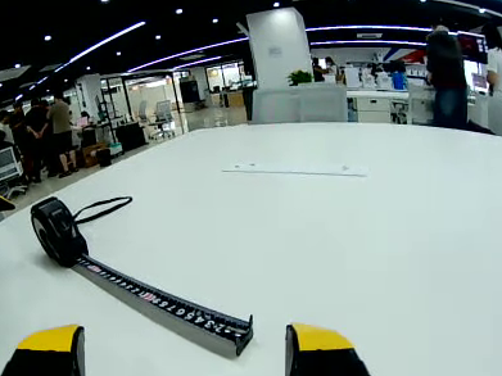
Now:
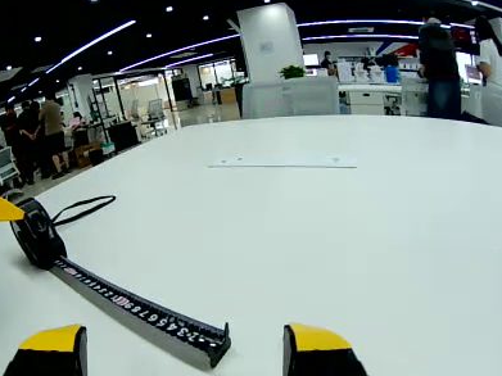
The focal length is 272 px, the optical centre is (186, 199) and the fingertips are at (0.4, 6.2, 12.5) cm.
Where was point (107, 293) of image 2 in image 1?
[133, 289]
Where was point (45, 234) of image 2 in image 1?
[68, 232]
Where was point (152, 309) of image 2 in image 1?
[179, 304]
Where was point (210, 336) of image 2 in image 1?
[236, 327]
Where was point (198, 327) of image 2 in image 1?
[224, 320]
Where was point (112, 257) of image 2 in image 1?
[134, 255]
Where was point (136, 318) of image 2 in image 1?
[164, 312]
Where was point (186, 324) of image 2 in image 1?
[213, 316]
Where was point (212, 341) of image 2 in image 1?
[237, 332]
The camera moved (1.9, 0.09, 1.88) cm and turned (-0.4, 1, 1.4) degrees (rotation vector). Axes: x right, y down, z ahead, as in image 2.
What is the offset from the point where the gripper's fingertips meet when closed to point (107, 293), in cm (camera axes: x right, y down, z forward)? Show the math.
Match in image 1: (133, 289)
Lens distortion: too large to triangulate
Depth ≈ 23.2 cm
Right of the camera ≈ -7.3 cm
Down from the camera ≈ 8.6 cm
Offset = (right, down, depth) − fingertips = (-7.3, 8.6, 23.2) − (0.4, 6.2, 12.5) = (-7.7, 2.4, 10.7) cm
Is that point where the fingertips would close? no
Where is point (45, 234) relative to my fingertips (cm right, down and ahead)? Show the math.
Match in image 1: (68, 232)
Lens distortion: too large to triangulate
Depth ≈ 30.1 cm
Right of the camera ≈ -17.4 cm
Down from the camera ≈ 4.2 cm
Offset = (right, down, depth) − fingertips = (-17.4, 4.2, 30.1) − (0.4, 6.2, 12.5) = (-17.8, -2.0, 17.6) cm
Is that point where the fingertips would close? no
